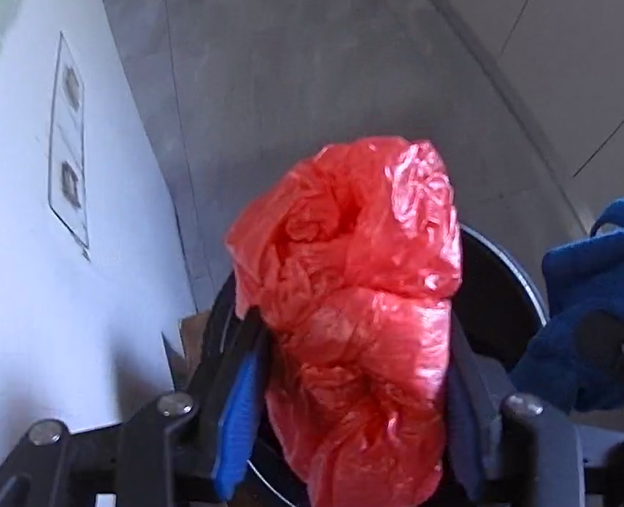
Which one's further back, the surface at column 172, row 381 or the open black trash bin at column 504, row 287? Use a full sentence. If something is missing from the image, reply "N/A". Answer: Seen from the camera, of the surface at column 172, row 381 and the open black trash bin at column 504, row 287 the further one is the surface at column 172, row 381.
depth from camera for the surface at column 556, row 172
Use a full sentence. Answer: The distance from the camera to the surface at column 556, row 172 is 43.4 inches.
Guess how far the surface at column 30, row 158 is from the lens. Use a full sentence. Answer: From where the picture was taken, the surface at column 30, row 158 is about 8.8 inches away.
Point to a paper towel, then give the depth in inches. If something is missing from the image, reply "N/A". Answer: N/A
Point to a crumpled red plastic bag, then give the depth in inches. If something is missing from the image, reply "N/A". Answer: column 358, row 323, 3.5 inches
